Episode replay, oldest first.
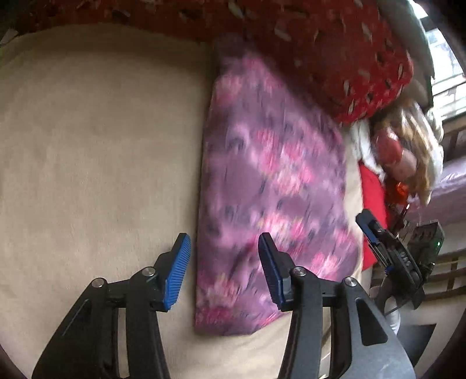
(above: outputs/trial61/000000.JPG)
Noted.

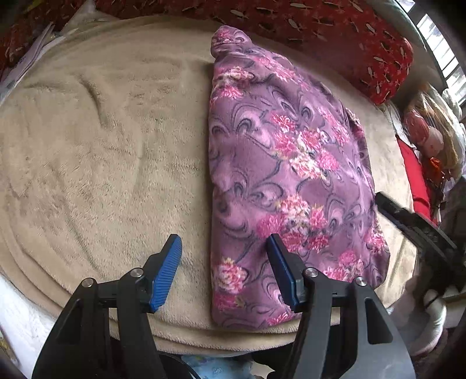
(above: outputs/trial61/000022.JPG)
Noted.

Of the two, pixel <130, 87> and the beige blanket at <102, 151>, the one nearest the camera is the beige blanket at <102, 151>.
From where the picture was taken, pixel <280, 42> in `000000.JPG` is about 24 cm away.
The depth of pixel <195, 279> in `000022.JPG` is 13 cm.
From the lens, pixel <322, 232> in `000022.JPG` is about 13 cm away.
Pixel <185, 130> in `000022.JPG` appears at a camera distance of 16 cm.
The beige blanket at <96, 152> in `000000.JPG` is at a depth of 13 cm.
